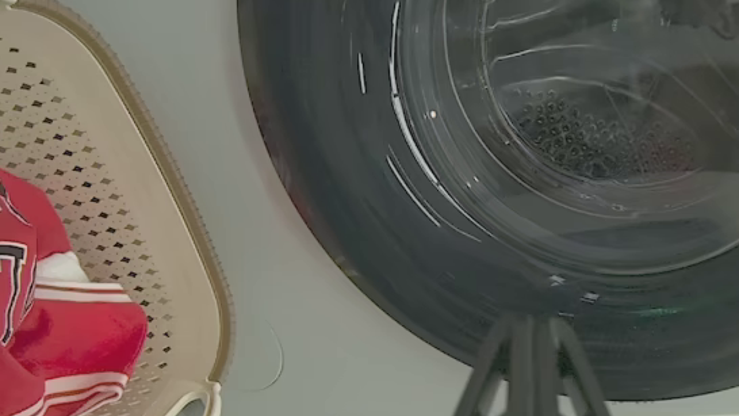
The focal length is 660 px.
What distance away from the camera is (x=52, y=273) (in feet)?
1.496

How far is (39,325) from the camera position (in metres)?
0.450

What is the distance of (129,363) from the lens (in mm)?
485

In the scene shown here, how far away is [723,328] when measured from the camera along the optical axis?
0.443 m

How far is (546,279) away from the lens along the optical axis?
0.485 meters

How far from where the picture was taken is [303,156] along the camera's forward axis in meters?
0.468

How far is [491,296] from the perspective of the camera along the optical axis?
0.489 metres

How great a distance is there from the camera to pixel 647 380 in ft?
1.471

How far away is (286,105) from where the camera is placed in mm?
458
